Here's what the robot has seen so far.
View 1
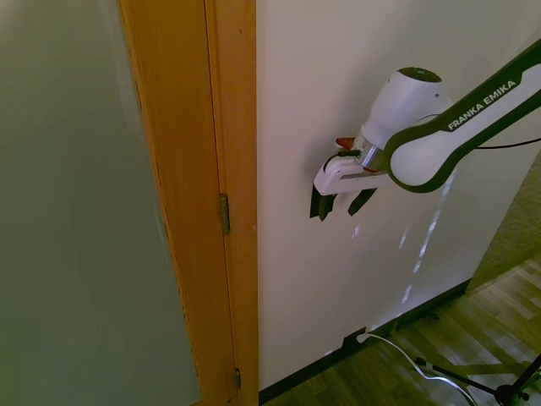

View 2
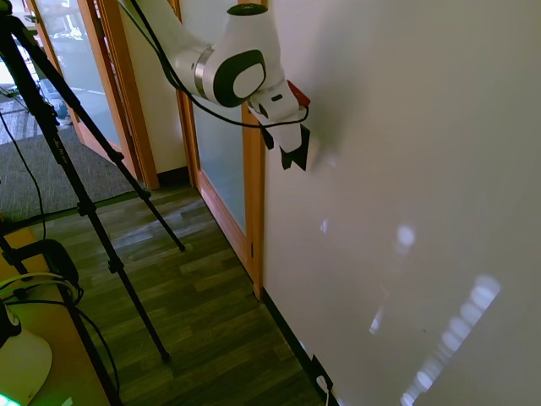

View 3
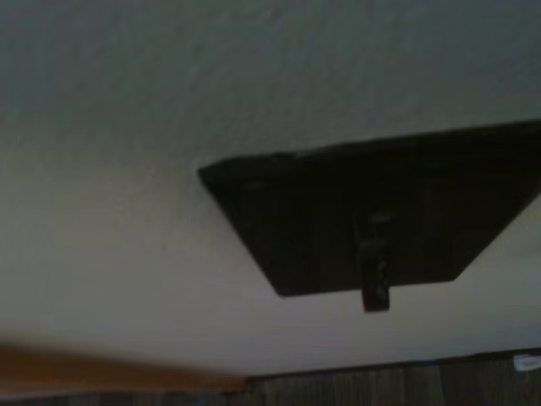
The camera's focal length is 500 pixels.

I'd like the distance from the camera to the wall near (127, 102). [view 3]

Approximately 86 millimeters.

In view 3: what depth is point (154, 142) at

Approximately 98 millimeters.

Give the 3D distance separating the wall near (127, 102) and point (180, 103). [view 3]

Approximately 9 millimeters.

